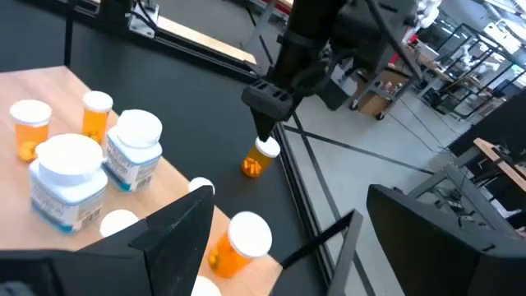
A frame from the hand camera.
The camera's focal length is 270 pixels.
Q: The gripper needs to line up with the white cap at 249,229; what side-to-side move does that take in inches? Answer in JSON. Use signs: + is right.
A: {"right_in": -1.0}
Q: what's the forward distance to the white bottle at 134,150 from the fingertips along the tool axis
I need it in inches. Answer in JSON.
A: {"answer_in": 5.5}
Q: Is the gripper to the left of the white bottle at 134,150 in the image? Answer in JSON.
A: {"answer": false}
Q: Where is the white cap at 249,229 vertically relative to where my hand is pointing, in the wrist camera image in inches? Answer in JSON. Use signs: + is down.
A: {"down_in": 4.2}
